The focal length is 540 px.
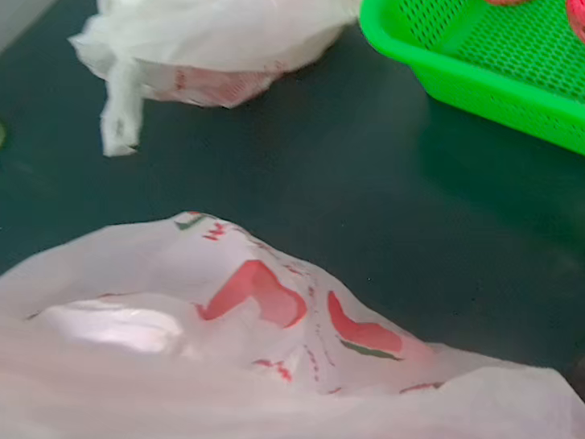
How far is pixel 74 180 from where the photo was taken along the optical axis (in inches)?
25.19

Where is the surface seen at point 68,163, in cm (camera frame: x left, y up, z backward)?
(21.0, 5.5, -65.7)

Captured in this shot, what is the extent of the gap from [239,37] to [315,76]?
0.095 m

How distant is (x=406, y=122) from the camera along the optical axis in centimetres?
51.4

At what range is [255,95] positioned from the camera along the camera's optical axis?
2.000 ft

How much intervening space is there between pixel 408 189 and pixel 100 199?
304 mm

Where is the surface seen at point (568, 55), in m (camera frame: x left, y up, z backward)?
(-0.264, 0.149, -0.470)

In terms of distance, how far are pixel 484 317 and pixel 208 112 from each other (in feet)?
1.201

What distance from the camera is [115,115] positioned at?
51.6 centimetres

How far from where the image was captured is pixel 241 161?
571 millimetres

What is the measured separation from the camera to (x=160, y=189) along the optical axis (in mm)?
589

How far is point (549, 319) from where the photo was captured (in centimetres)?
36.9

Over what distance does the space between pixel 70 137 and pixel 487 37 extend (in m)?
0.452

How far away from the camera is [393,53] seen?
42.8 centimetres

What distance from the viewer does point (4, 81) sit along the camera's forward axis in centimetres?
77.6

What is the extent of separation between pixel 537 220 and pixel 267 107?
307 mm

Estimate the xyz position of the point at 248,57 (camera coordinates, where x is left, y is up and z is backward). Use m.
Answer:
(0.035, 0.142, -0.543)

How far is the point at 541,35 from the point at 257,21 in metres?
0.275
